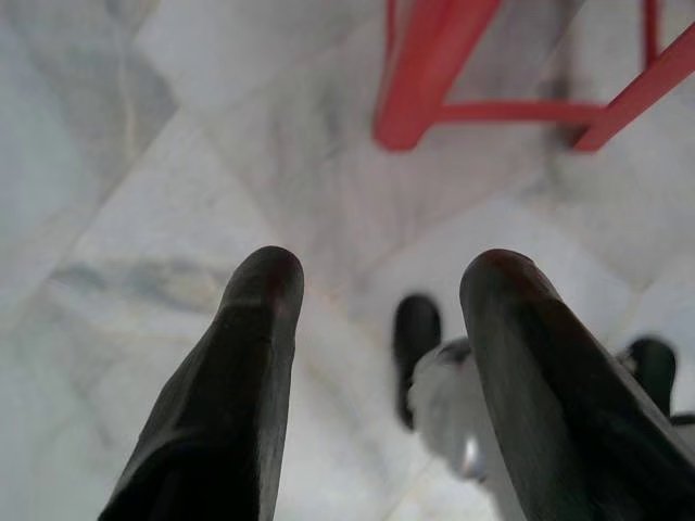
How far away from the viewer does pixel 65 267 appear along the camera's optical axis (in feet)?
2.254

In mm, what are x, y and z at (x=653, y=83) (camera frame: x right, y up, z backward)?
(314, 188, -452)

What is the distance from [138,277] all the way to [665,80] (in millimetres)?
720

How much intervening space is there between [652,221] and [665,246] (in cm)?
4.2

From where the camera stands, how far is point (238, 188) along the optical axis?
2.209 ft

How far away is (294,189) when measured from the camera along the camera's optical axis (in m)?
0.669

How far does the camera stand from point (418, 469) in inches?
25.91

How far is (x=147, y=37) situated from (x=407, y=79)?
1.528 ft

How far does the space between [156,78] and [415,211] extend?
0.450 m

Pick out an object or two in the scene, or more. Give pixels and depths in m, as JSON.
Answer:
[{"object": "marble floor", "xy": [129, 163], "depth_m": 0.682}]

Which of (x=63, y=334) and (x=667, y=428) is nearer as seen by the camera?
(x=667, y=428)

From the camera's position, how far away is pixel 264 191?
2.202 ft

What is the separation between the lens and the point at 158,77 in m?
0.680

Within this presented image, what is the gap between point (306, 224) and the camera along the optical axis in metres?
0.668

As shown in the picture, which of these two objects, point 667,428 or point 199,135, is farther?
point 199,135

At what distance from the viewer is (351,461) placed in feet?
2.175

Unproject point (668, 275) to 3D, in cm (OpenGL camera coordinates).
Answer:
(47.2, -1.6, -64.8)
